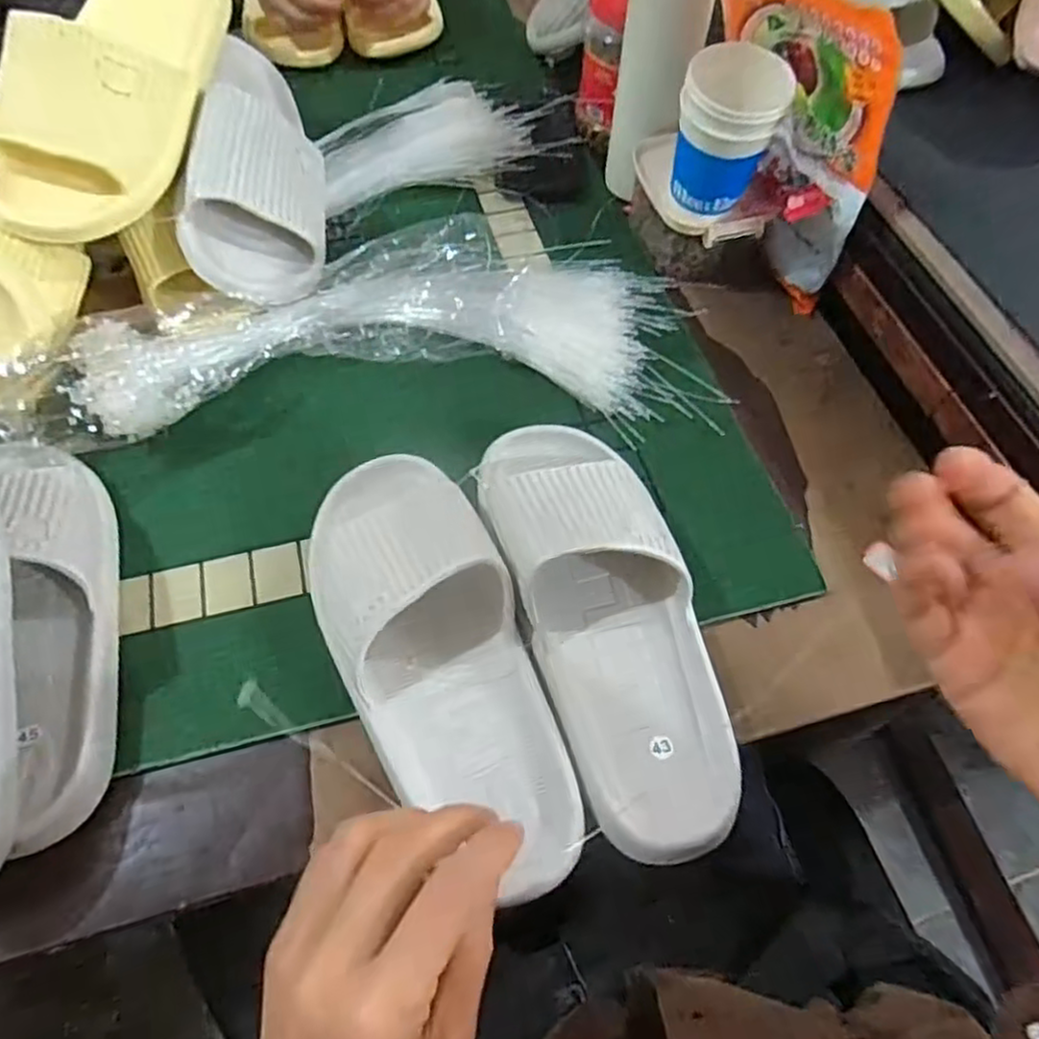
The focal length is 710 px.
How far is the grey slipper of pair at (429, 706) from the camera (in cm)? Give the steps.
Edges: (349, 470), (546, 894)
Real span ≈ 26.1 cm
Span in the image = √((546 − 349)² + (894 − 470)²) = 468 px
Depth = focal length × real span ÷ span in the image = 710 × 26.1 ÷ 468 = 39.6 cm
